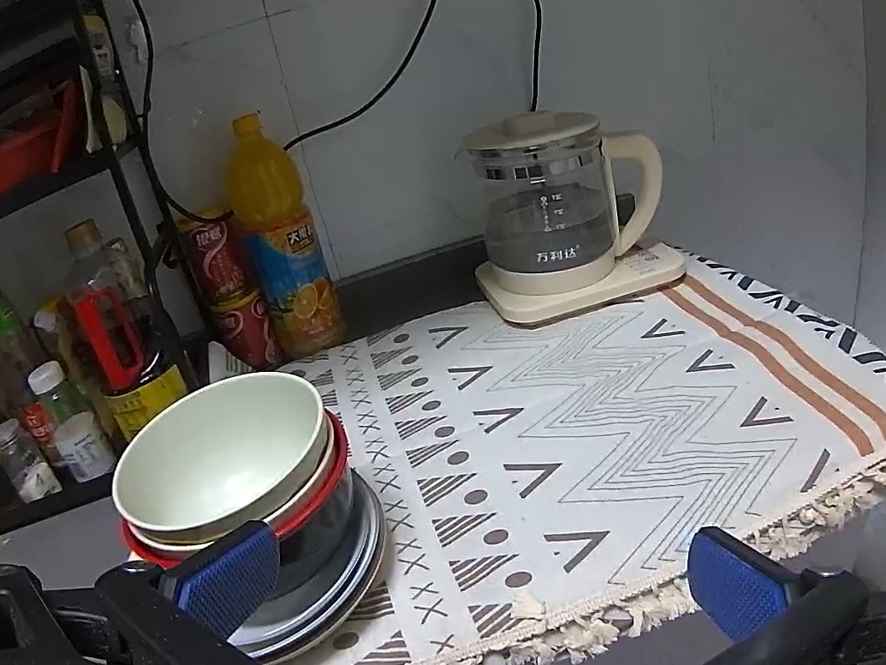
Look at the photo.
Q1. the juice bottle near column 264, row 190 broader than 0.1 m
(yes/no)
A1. no

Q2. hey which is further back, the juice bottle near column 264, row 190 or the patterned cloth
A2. juice bottle

